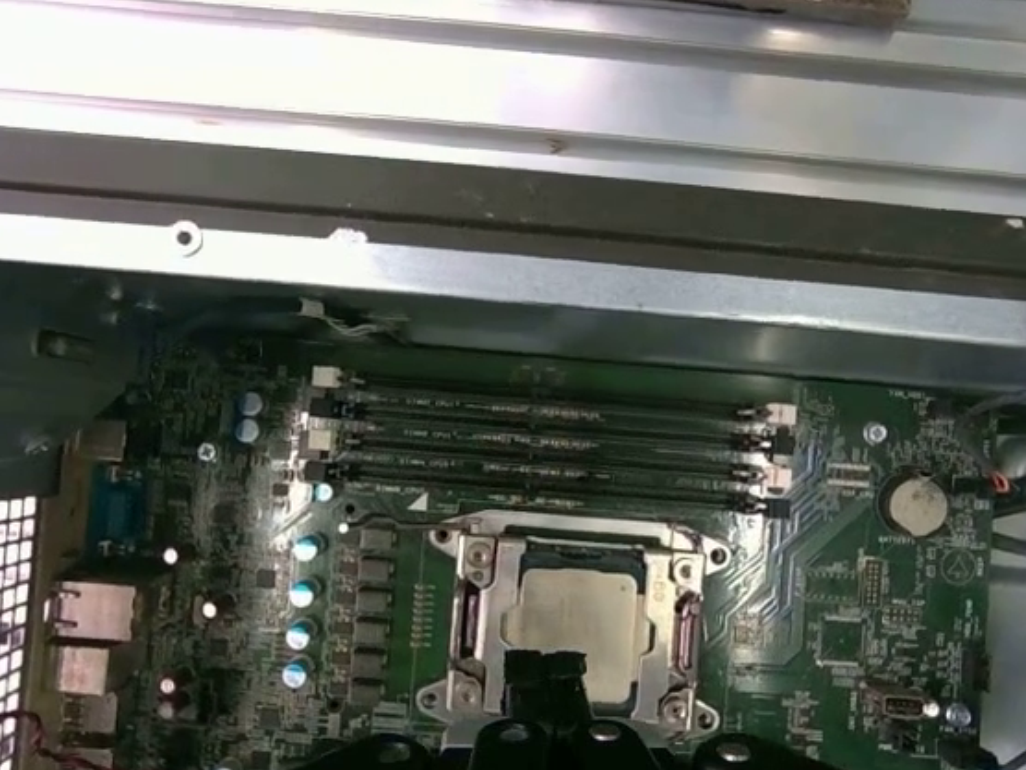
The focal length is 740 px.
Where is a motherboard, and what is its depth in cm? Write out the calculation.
Pixel: (333, 529)
Edges: (63, 582), (986, 582)
Span in pixels = 986 - 63 = 923 px
Actual span ~ 30.2 cm
Distance = focal length * actual span / span in pixels = 740 * 30.2 / 923 = 24.2 cm
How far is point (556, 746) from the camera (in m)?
0.117
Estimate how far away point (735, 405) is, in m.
0.248
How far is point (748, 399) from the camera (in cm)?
25.0
